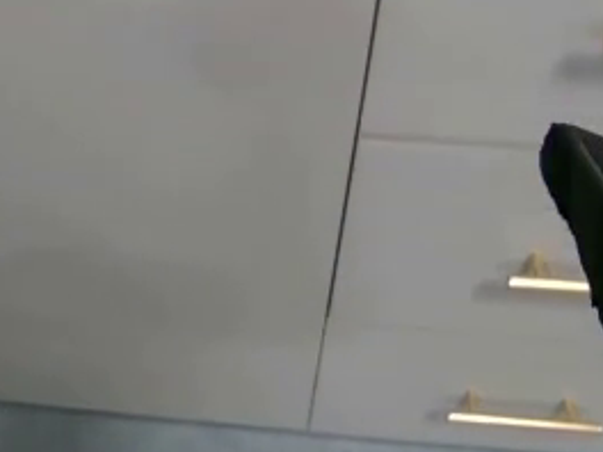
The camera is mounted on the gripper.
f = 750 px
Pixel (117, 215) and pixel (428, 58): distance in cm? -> Approx. 24.8cm
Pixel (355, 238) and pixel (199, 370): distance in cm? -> Approx. 23.1cm
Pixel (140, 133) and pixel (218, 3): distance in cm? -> Approx. 11.3cm
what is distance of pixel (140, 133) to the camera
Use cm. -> Approx. 47.9cm
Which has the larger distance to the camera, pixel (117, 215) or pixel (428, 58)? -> Pixel (117, 215)
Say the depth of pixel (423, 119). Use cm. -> Approx. 46.8cm
